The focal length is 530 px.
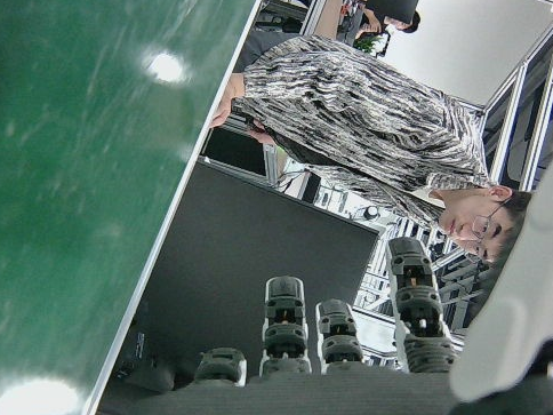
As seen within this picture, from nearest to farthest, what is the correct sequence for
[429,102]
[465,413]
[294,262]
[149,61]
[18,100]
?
1. [465,413]
2. [18,100]
3. [149,61]
4. [294,262]
5. [429,102]

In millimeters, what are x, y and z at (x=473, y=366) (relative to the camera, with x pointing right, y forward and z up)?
(28, 74, -23)

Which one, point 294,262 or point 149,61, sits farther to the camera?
point 294,262

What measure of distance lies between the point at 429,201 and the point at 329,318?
1228 mm

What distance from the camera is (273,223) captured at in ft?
1.806

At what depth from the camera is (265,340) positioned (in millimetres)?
217

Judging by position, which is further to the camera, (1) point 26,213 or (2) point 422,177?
(2) point 422,177

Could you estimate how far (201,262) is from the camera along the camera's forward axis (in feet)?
1.937

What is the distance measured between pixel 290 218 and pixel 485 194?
95.3 cm

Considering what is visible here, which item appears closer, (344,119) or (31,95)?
(31,95)

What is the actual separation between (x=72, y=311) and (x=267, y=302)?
77 mm

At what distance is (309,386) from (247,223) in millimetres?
468

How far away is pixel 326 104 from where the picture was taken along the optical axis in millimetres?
1392

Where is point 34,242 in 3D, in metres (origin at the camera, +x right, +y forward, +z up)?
(-0.070, 0.158, -0.010)

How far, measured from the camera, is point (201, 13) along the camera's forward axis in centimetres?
23.7

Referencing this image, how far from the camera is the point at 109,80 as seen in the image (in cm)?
16.9

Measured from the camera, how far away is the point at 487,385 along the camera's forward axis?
0.231 feet

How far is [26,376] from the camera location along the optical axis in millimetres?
185

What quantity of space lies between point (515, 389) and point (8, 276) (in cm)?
13.3

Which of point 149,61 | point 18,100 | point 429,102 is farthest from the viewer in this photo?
point 429,102

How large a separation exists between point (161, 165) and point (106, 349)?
9.9cm

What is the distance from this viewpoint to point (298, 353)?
0.207m

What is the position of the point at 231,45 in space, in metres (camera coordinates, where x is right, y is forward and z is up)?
(-0.025, 0.306, 0.091)
